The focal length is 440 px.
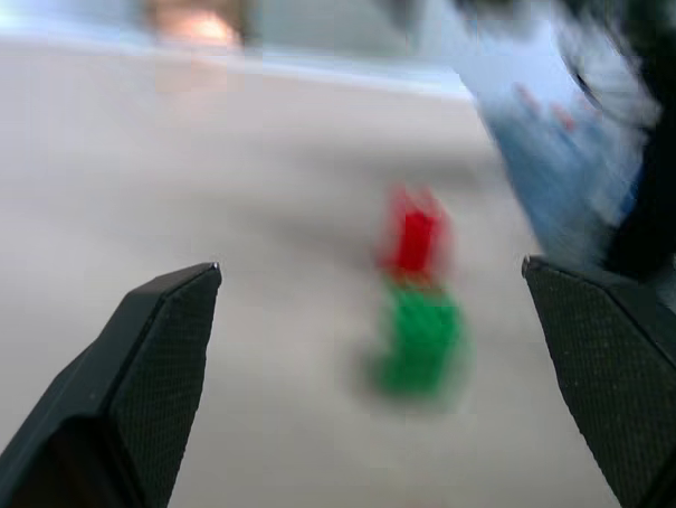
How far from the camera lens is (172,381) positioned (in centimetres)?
7.3

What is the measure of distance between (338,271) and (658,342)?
0.702ft

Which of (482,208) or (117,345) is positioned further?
(482,208)

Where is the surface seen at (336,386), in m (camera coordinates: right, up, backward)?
(-0.001, -0.061, -0.202)

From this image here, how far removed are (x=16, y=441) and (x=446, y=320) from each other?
15.5 centimetres

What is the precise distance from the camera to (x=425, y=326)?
182 millimetres

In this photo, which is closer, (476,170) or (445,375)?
(445,375)

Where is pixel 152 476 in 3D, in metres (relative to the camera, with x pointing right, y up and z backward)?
(-0.028, -0.033, -0.065)

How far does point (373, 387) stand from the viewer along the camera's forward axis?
0.202 m

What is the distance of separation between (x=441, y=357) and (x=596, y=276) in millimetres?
108

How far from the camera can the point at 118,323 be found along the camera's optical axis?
6.9 centimetres

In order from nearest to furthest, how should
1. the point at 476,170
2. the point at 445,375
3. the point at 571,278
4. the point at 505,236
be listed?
1. the point at 571,278
2. the point at 445,375
3. the point at 505,236
4. the point at 476,170

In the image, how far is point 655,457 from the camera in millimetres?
63

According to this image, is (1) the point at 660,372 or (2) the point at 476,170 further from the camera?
(2) the point at 476,170

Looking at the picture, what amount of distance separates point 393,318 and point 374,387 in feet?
0.124

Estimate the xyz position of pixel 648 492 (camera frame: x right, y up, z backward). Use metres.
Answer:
(0.045, -0.035, -0.064)

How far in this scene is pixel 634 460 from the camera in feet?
0.218

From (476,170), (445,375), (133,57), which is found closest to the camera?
(445,375)

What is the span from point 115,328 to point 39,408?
0.049ft

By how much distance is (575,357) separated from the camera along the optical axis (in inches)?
3.23

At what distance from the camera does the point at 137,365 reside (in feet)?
0.203

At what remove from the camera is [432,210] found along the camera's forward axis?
24.9 centimetres

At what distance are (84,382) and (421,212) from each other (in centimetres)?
21.0
